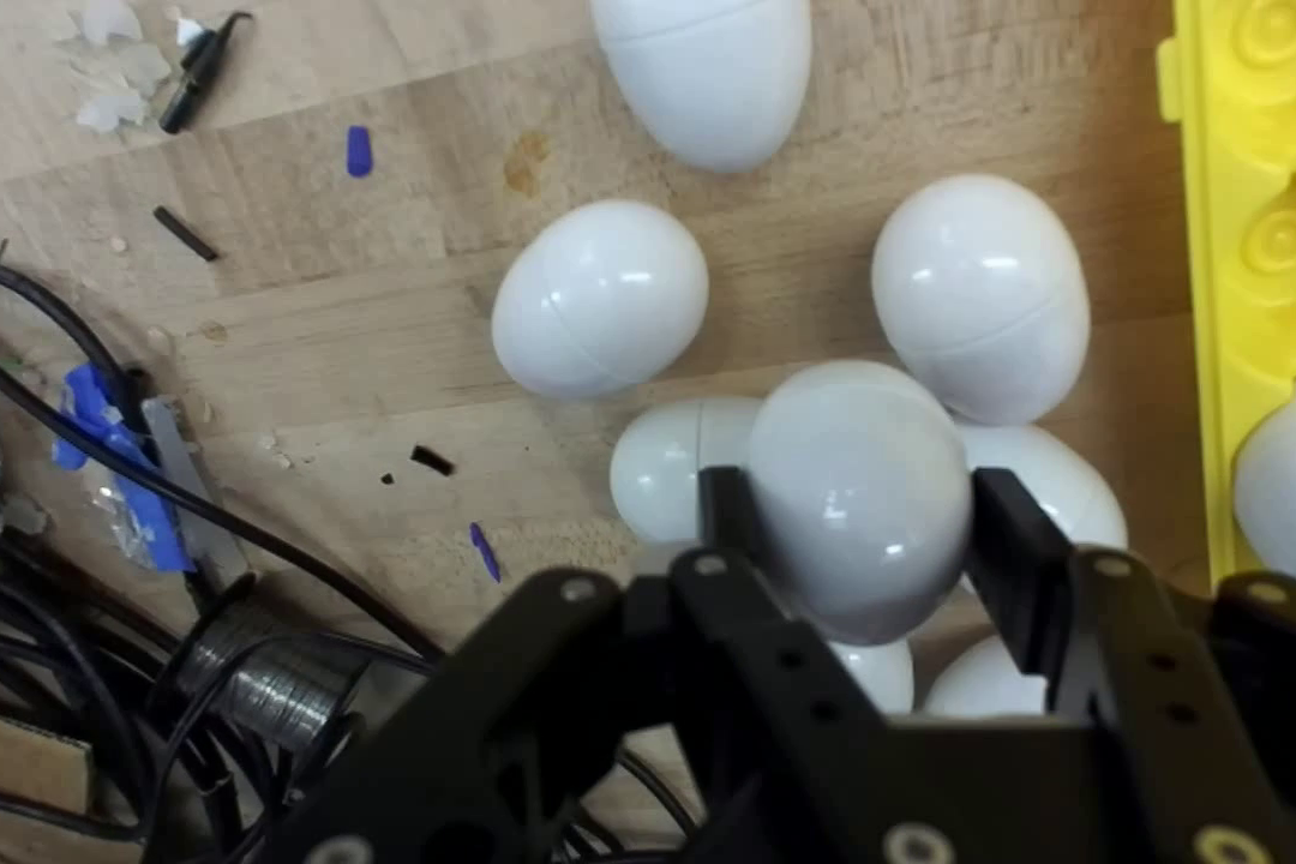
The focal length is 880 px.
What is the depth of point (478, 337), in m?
0.264
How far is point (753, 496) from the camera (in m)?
0.160
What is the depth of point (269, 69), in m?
0.236
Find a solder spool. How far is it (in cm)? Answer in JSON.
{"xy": [287, 697], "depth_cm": 30.8}
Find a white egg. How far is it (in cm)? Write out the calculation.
Position in the image: (708, 55)
Opposite edges: (619, 86), (807, 86)
Size in pixels = 807 - 619 = 188 px
Actual size ≈ 4.0 cm
Depth = focal length × actual size / size in pixels = 880 × 4.0 / 188 = 18.7 cm
